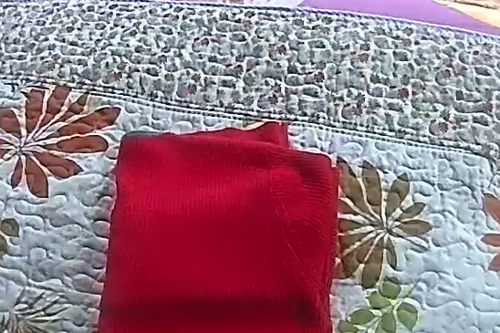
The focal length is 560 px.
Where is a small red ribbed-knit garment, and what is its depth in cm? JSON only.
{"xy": [221, 235], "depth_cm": 55.2}
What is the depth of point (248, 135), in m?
0.622
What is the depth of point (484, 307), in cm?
52.0
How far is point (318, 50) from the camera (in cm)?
65.5
